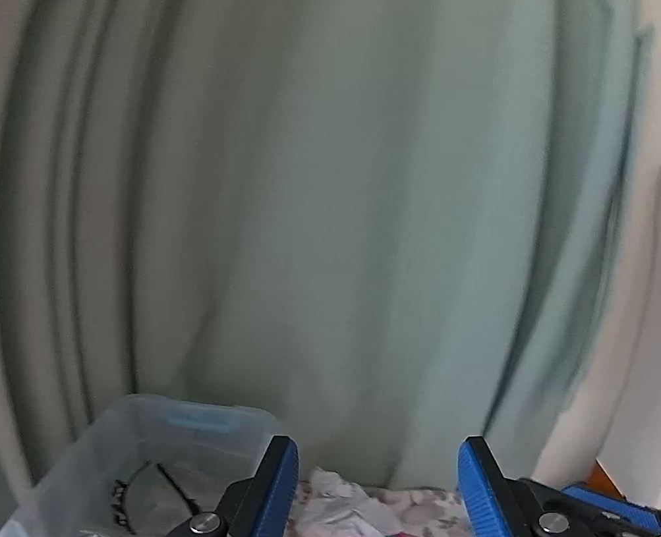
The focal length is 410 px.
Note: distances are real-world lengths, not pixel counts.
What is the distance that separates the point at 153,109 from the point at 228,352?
0.31 m

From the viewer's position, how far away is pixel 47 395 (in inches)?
13.24

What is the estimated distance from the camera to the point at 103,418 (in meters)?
0.39

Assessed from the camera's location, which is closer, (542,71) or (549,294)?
(542,71)

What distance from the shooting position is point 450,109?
1.320ft

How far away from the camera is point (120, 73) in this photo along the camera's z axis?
1.205 ft

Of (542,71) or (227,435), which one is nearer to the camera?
(542,71)

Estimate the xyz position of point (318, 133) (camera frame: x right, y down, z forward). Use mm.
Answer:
(-15, -146, 418)

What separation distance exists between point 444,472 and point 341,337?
0.26 meters

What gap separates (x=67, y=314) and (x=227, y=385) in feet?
0.74

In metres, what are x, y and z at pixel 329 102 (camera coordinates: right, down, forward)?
(-0.004, -0.179, 0.409)

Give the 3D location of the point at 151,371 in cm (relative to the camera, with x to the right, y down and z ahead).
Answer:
(-24.0, 12.7, 48.7)

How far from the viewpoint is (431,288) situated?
45.0 centimetres

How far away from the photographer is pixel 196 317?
19.00 inches

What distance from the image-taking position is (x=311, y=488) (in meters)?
0.52

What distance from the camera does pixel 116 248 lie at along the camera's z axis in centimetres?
42.4

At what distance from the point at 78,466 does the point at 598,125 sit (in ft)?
2.23

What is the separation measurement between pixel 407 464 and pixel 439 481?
0.07 metres

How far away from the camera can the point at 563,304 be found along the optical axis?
16.58 inches

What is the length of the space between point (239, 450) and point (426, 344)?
262mm

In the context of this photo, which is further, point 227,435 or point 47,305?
point 227,435
